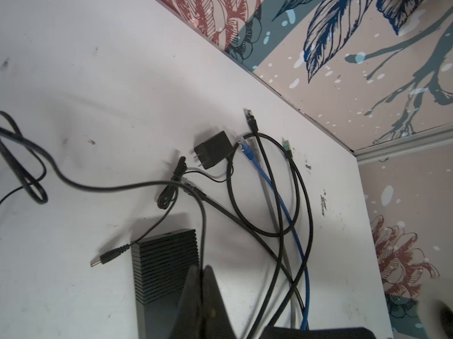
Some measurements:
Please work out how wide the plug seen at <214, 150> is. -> 1.3 in.
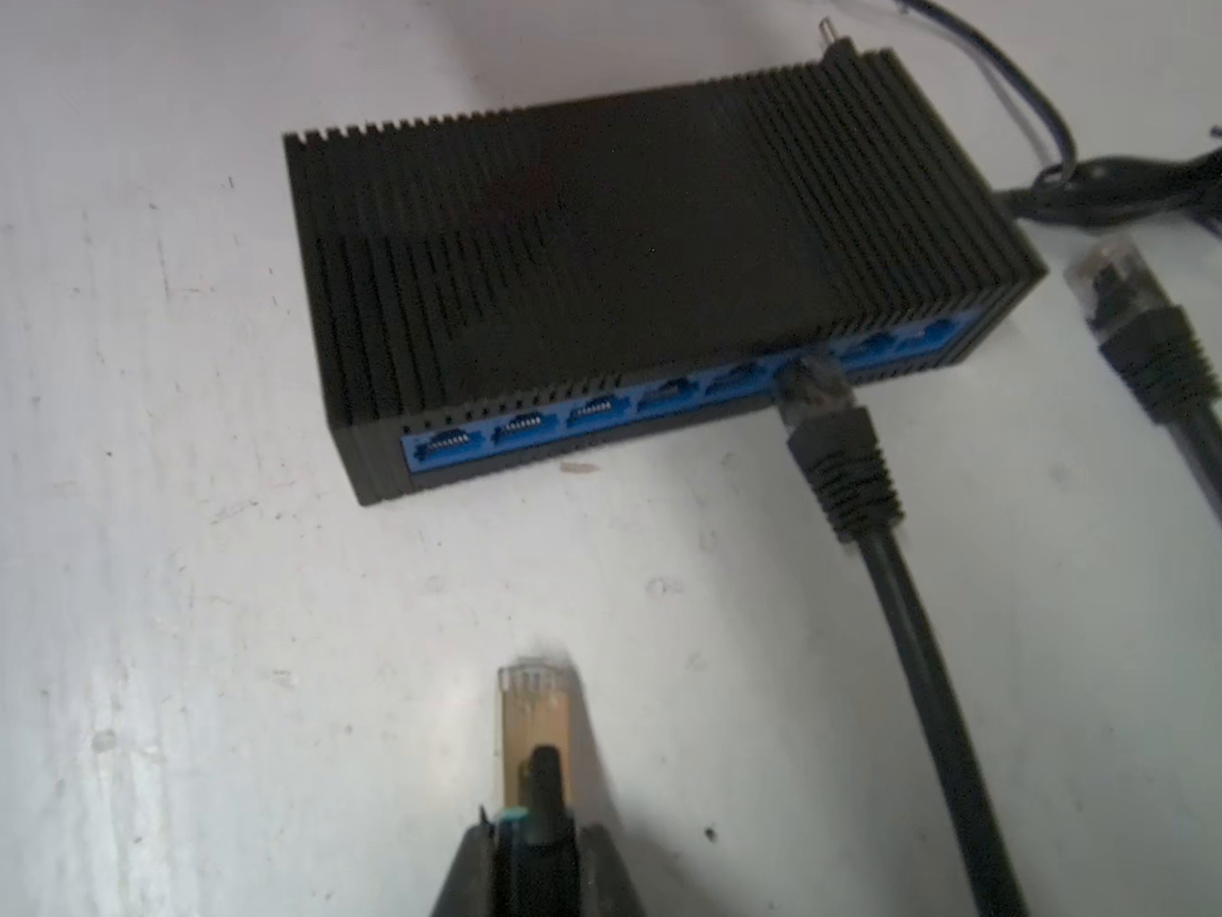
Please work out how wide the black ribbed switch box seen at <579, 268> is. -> 2.7 in.
